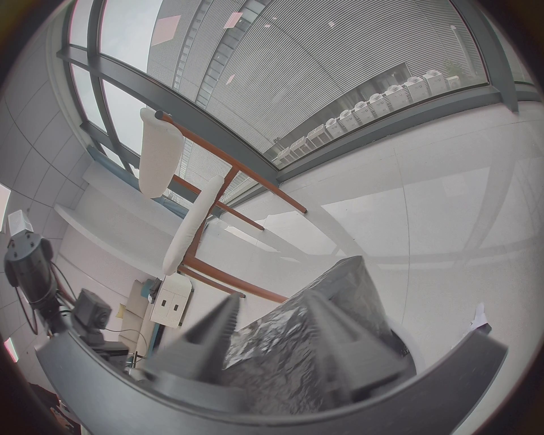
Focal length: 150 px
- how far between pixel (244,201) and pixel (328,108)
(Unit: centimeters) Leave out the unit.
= 122.3
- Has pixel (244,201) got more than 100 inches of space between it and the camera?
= No
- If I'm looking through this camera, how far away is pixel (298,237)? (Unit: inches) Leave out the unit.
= 25.2
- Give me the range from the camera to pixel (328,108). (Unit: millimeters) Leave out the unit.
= 547
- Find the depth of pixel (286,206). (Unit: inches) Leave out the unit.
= 33.3
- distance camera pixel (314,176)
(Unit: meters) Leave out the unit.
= 0.778
